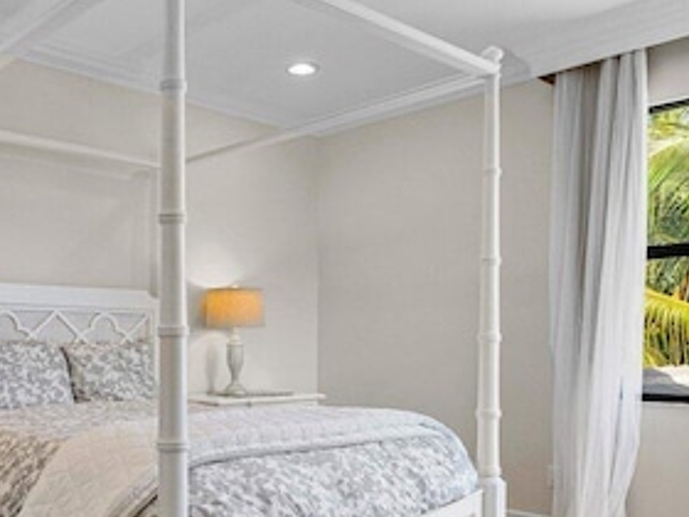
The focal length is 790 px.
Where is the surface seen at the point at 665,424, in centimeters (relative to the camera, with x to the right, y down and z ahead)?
(149, 81, 398)

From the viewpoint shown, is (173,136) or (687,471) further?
(687,471)

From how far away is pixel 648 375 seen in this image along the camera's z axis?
4.12 metres

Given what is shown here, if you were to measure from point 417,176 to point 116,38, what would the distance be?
200 centimetres

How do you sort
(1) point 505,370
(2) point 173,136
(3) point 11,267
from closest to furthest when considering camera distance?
(2) point 173,136 → (3) point 11,267 → (1) point 505,370

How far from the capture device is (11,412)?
3.12m

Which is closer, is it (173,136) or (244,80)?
(173,136)

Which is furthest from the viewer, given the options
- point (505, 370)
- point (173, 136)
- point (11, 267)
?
point (505, 370)

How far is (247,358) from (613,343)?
7.07 ft

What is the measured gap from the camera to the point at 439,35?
13.7ft

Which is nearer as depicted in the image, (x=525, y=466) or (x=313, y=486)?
(x=313, y=486)

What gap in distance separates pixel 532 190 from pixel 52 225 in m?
2.56

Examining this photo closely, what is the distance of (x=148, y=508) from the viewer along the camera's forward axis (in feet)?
6.38

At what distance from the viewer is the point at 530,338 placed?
4.48 metres

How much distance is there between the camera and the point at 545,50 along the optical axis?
4324 mm

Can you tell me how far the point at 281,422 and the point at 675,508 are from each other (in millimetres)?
2270

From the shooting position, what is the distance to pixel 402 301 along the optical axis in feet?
16.5

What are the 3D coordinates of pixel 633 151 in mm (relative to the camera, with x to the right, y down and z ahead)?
(1304, -469, 4055)

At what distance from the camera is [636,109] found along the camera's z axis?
4.08 m

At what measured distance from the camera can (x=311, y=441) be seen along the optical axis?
7.91ft

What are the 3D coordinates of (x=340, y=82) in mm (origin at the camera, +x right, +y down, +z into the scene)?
(-53, -1005, 4829)

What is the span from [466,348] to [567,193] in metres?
1.02

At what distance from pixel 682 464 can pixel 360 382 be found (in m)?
1.93
